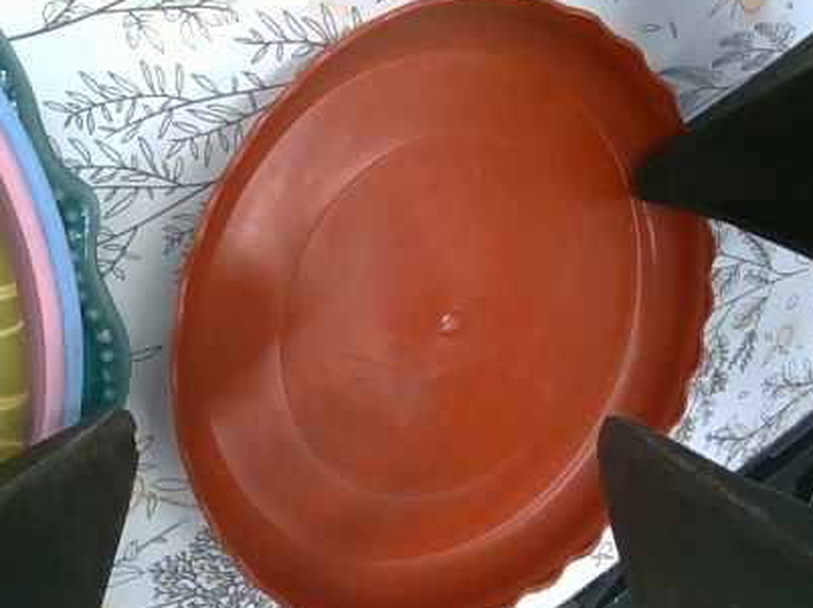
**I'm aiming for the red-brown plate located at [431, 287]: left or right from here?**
Right

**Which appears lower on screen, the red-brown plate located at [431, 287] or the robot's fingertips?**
The robot's fingertips

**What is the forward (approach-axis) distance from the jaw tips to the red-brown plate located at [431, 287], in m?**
~0.071 m

